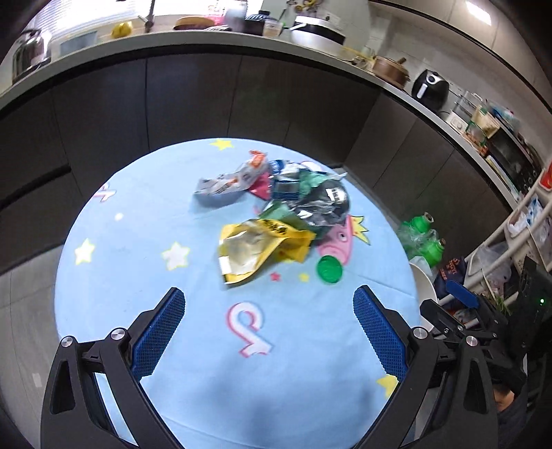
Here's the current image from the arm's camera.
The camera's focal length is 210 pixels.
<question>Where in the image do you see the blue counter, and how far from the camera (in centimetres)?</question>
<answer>x=138, y=276, 21.0cm</answer>
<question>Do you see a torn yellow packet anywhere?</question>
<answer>Yep</answer>
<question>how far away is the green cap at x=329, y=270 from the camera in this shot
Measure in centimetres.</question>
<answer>27.6cm</answer>
